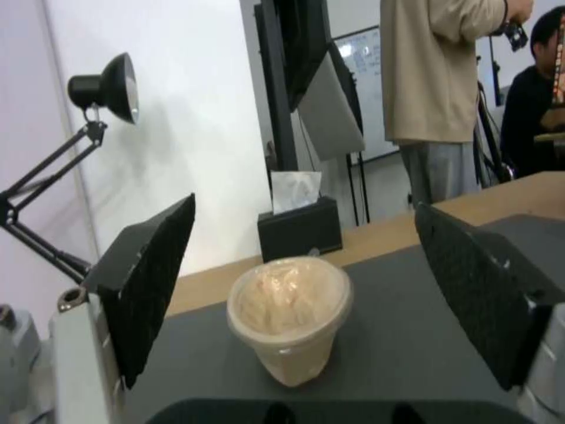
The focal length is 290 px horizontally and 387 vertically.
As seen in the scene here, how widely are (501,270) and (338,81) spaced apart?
6.069 ft

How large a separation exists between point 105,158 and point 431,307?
0.885 meters

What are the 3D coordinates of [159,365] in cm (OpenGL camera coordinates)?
(-18.5, -17.3, -43.0)

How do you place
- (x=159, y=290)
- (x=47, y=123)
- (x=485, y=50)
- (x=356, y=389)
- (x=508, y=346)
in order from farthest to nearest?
(x=485, y=50), (x=47, y=123), (x=356, y=389), (x=159, y=290), (x=508, y=346)

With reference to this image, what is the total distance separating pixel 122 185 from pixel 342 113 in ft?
4.610

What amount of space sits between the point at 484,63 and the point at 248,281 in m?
3.479

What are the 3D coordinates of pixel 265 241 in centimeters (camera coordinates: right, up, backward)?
(-3.9, -5.1, -70.1)

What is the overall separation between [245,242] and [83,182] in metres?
0.493

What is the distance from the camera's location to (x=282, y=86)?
97.3 cm

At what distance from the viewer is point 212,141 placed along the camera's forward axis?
853 millimetres

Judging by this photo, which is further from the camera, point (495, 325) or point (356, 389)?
point (356, 389)

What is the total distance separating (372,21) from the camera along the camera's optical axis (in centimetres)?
294.0

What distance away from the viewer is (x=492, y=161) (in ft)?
4.790

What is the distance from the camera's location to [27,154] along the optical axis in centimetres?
80.2

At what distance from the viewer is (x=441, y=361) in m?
0.301

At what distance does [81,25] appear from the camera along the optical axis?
81.0 cm

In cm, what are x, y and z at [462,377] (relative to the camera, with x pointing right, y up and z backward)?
(17.6, -12.1, -27.6)

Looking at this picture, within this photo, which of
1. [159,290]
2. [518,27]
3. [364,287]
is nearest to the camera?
[159,290]

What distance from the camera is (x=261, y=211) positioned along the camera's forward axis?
2.875ft

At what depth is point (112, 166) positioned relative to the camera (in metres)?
0.848

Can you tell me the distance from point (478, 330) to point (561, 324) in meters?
0.025

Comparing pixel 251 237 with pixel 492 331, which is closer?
pixel 492 331

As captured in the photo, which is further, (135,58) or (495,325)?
(135,58)
